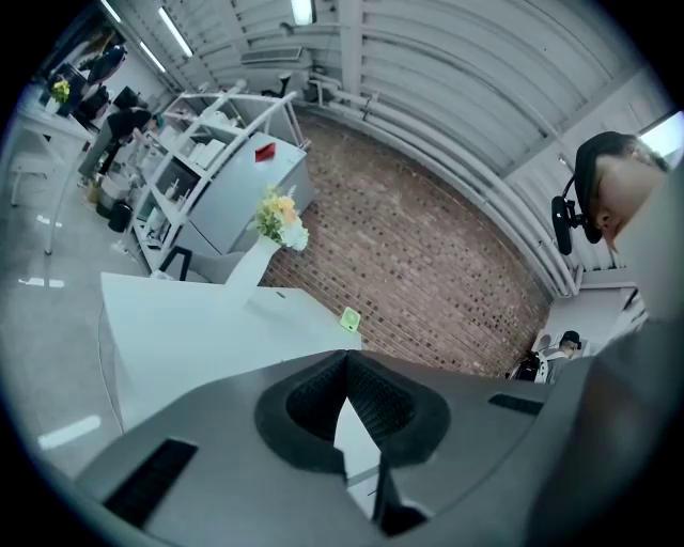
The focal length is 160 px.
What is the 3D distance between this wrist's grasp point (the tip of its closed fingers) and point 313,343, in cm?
56.2

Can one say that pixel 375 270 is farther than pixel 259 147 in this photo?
Yes

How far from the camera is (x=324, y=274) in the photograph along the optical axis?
1486 millimetres

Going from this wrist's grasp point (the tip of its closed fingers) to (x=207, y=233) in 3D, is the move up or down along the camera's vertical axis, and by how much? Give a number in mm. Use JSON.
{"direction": "up", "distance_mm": 311}

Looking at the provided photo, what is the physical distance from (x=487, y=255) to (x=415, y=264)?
939mm

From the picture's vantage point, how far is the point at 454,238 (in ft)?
4.90

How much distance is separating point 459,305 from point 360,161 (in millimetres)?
1852

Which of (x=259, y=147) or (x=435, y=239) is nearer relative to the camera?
(x=259, y=147)

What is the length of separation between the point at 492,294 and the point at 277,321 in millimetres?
2089

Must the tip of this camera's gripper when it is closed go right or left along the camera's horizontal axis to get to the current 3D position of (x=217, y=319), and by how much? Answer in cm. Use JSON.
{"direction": "left", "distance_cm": 34.0}

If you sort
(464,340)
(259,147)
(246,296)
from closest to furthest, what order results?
(246,296) < (259,147) < (464,340)

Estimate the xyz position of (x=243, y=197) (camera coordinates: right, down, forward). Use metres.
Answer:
(-0.671, -0.486, 0.902)

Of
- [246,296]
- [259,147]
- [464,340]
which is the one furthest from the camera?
[464,340]

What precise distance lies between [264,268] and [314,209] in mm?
1196

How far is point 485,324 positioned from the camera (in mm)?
1410

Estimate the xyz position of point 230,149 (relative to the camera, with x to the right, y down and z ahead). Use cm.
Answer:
(-86.1, -91.6, 88.2)

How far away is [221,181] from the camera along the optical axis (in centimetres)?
90.9

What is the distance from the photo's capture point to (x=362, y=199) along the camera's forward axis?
5.055 ft

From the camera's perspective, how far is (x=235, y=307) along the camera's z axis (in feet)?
1.49

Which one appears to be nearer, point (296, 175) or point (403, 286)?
point (296, 175)

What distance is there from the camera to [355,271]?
4.865 ft

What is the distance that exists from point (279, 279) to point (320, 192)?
96.5 cm

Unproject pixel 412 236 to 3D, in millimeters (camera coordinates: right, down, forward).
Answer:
(653, -339, 1502)

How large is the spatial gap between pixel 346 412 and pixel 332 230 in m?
1.42

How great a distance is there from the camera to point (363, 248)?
1499mm

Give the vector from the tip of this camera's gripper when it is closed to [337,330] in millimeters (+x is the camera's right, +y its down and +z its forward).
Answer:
(-58, 308, 830)

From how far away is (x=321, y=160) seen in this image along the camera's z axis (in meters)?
1.59
